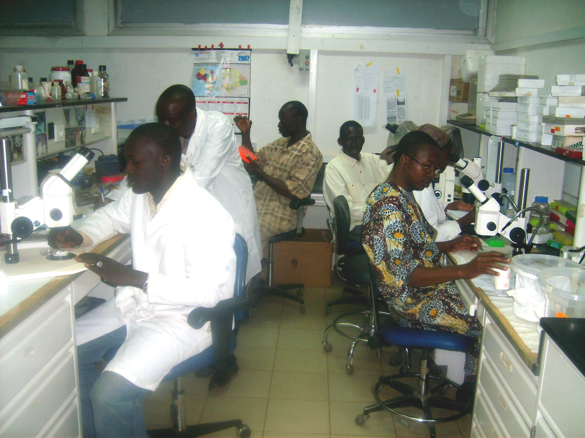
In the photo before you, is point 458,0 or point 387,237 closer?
point 387,237

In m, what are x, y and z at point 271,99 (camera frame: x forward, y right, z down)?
(4.06, -0.17, -1.01)

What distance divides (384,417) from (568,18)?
96.1 inches

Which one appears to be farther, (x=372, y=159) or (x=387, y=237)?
(x=372, y=159)

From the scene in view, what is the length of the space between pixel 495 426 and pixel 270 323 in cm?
174

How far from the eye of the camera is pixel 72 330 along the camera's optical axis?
5.24 feet

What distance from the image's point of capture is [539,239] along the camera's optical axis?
7.28ft

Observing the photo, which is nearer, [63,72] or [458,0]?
[63,72]

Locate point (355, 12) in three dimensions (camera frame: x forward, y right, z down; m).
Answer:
(3.94, 0.51, -1.70)

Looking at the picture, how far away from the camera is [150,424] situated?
208 cm

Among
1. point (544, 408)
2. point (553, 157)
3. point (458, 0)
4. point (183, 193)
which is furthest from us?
point (458, 0)

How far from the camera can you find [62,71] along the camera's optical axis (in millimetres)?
2889

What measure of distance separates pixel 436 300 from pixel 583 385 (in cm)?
86

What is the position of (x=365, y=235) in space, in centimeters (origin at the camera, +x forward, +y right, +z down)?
(186, 28, 7)

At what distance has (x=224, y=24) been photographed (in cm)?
397

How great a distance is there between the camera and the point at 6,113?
7.34ft

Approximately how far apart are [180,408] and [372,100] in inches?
118

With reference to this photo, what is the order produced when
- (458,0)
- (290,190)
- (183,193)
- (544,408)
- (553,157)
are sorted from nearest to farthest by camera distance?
1. (544,408)
2. (183,193)
3. (553,157)
4. (290,190)
5. (458,0)

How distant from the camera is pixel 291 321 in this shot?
3.11 meters

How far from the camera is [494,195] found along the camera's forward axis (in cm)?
251

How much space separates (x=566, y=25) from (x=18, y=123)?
2.96 meters

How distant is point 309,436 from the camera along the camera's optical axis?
200cm

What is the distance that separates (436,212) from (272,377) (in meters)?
1.21
